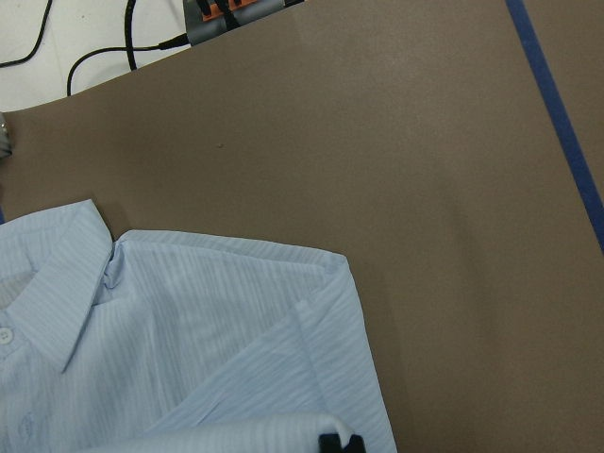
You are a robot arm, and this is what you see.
> What is the distance between point (126,90) and point (31,209), measured point to point?
A) 0.115 metres B) 0.080 metres
A
> Is point (412,65) less than 0.6 metres from the camera?
A) No B) Yes
B
> What depth does the camera see point (31,209) at?
A) 0.326 metres B) 0.163 metres
A
> Need depth of point (126,90) from the camera.
A) 0.196 metres B) 0.541 metres C) 0.326 metres
C
> Please tell me the depth of point (92,125) as seen from the camera.
A) 0.327 metres B) 0.178 metres
A
> So how far away from us is point (500,113) in this picture?
A) 0.146 metres B) 0.279 metres
B
